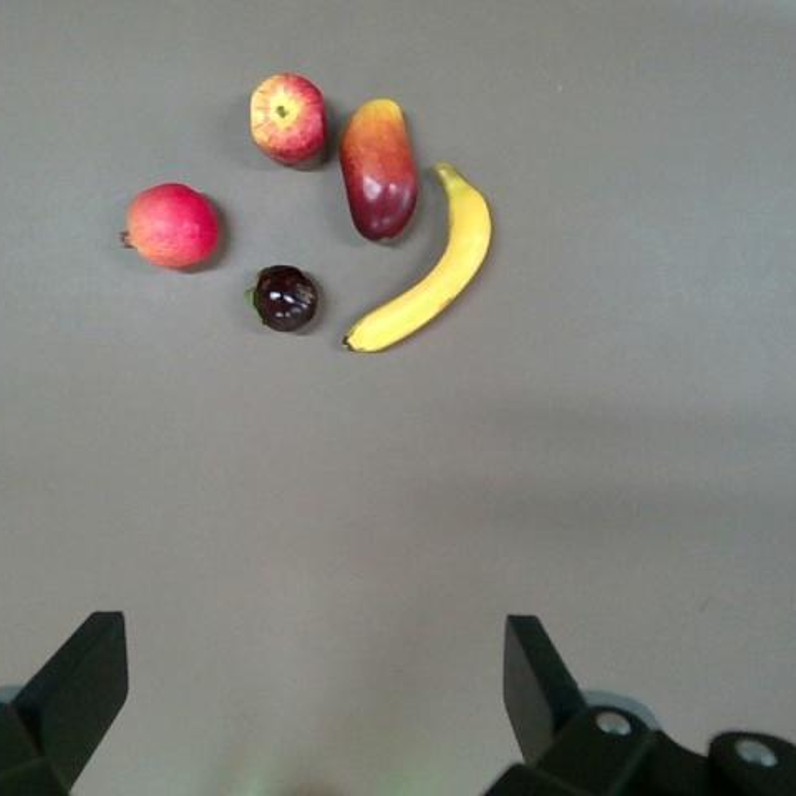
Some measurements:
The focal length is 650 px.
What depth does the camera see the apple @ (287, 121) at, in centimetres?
~54.5 cm.
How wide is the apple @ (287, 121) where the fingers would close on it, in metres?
~0.065 m.
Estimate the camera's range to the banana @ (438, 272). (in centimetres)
~58.0 cm.
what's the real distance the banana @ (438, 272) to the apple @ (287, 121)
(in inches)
~7.2 in.
